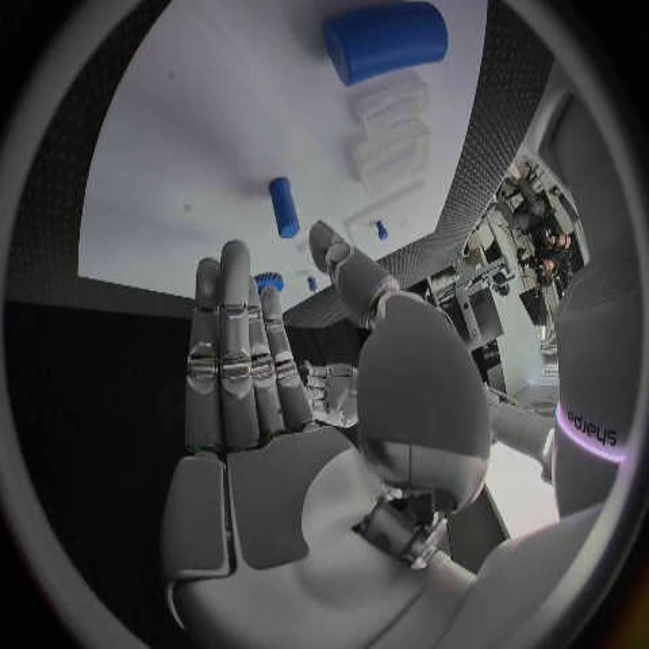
Q1. Looking at this photo, what's the depth of pixel (477,306)? Measure in cm. Digits only.
A1. 104.3

Q2. Looking at this photo, what's the depth of pixel (303,149)? Measure in cm. Digits only.
A2. 12.0

Q3. Looking at this photo, what's the depth of pixel (292,231)? Measure in cm. Digits only.
A3. 12.8

Q4. Looking at this photo, what's the depth of pixel (360,225)? Measure in cm. Digits only.
A4. 23.2

Q5. Looking at this photo, what's the depth of pixel (214,146)? Measure in cm. Digits only.
A5. 9.1

Q6. Looking at this photo, what's the depth of pixel (438,203)? Measure in cm. Digits only.
A6. 22.7

